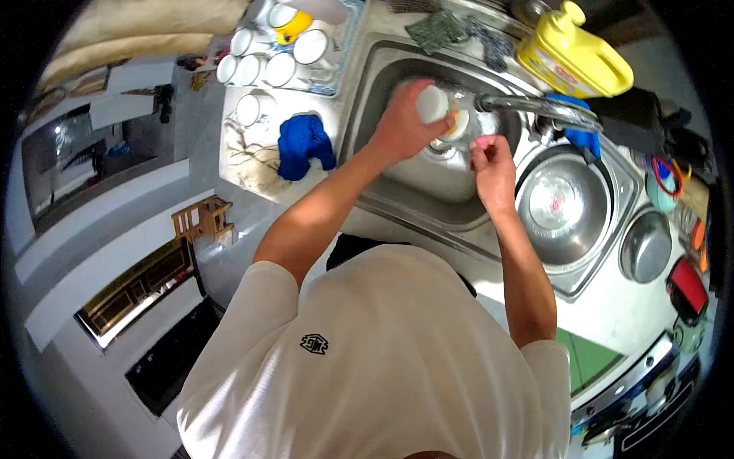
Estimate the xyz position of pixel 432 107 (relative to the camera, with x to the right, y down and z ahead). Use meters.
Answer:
(0.100, -0.196, 0.308)

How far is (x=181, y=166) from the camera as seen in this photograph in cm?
142.3

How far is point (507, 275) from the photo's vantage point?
0.340 m

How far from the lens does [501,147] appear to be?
0.312m

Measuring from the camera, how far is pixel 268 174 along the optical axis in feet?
1.844

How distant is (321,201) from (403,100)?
207 millimetres

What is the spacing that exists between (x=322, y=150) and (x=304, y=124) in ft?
0.246

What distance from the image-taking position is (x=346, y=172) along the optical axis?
32.5 centimetres

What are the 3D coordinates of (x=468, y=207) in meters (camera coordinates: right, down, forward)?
(0.284, -0.082, 0.603)

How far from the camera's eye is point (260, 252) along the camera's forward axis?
300mm

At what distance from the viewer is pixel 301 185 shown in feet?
1.908

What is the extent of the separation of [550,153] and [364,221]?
46.2cm

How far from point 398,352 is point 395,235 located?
1.215 ft

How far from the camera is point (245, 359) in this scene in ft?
0.533

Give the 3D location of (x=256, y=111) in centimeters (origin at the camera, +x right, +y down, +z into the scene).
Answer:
(-25.6, -29.3, 44.7)

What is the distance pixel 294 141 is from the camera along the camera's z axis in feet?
1.557
